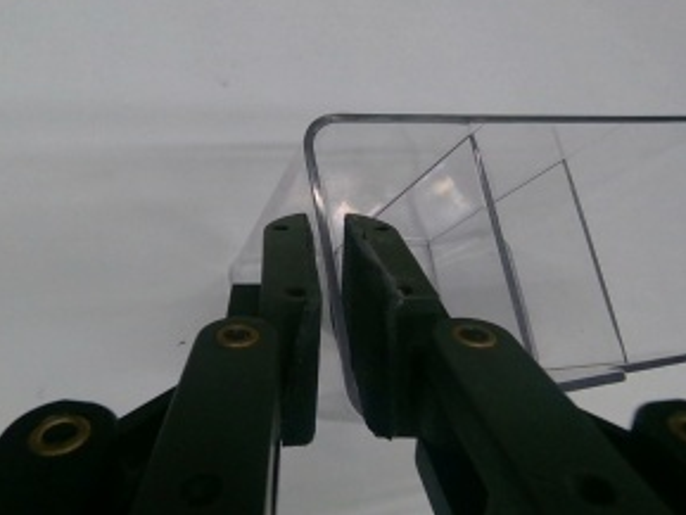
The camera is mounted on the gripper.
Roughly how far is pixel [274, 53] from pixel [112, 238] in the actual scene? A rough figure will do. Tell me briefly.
Approximately 110 millimeters.
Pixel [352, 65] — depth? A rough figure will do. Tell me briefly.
It's about 241 millimeters away.
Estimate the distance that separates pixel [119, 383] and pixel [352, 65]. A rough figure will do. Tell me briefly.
About 171 millimeters.
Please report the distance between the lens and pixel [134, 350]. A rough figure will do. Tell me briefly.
Around 174 millimeters.
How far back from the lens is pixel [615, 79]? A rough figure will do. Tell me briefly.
Estimated at 298 millimeters.
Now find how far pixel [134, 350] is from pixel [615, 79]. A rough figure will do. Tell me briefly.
Somewhere around 286 millimeters.
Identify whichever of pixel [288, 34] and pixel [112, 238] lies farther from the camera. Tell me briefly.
Pixel [288, 34] lies farther out.
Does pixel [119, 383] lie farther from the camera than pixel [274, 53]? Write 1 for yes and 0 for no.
0
